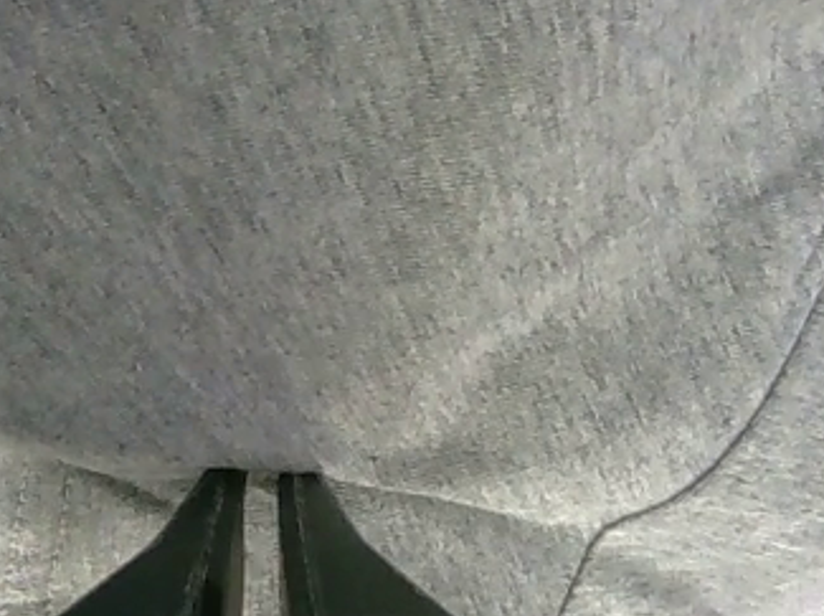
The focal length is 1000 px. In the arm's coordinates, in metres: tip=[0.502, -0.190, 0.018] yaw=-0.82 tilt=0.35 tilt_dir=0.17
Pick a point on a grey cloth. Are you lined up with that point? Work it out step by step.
Grey cloth: at (533, 140)
Where the gripper would land: (257, 478)
Gap right in the image ≈ 0.028 m
Gap up in the image ≈ 0.058 m
Image right, in the arm's axes = (cos(yaw), sin(yaw)) = (cos(-0.82), sin(-0.82)) = (0.682, -0.731)
Image up, in the arm's axes = (-sin(yaw), cos(yaw)) = (0.731, 0.682)
Move = gap right × image right + gap up × image up = 0.028 × (0.682, -0.731) + 0.058 × (0.731, 0.682) = (0.061, 0.019) m
New position = tip + move = (0.502, -0.190) + (0.061, 0.019) = (0.563, -0.171) m
Distance to move = √(0.061² + 0.019²) = 0.064 m
Lined up (within 0.02 m)? 0.064 ≥ 0.02, so no
